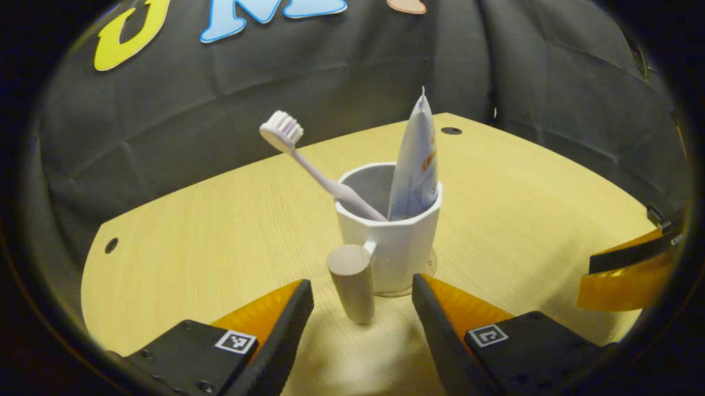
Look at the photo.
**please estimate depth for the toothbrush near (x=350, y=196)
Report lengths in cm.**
16.5 centimeters.

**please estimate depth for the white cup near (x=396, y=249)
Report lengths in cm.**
16.5 centimeters.

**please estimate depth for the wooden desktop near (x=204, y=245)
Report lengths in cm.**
31.2 centimeters.

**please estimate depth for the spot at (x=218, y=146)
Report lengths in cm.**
53.8 centimeters.

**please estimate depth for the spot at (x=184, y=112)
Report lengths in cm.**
44.3 centimeters.

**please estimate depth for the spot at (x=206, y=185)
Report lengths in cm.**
49.0 centimeters.

